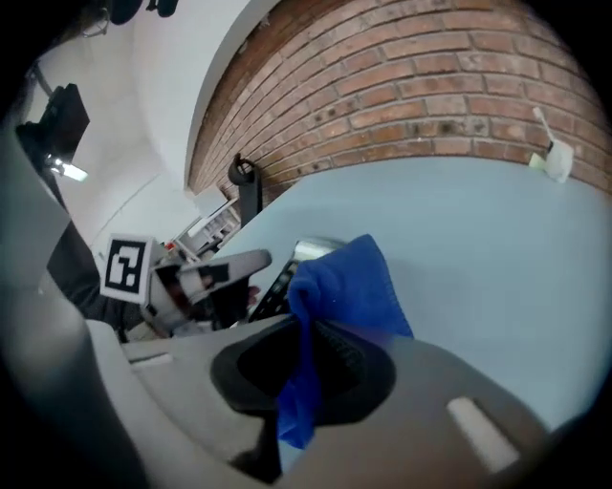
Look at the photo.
With the point at (412, 257) set to zero depth, the point at (353, 172) sits at 28.6 cm.
With the point at (243, 161) set to zero depth, the point at (216, 166) sits at 41.7 cm.
With the point at (297, 287) set to zero depth, the point at (257, 135) sits at 52.6 cm.
By my estimate, the point at (236, 156) is 64.5 cm from the camera.
A string stretched from the point at (257, 135) to the point at (412, 257) would measure 85.7 cm.
The segment joining the point at (243, 161) and the point at (216, 166) has a length of 70.6 cm.
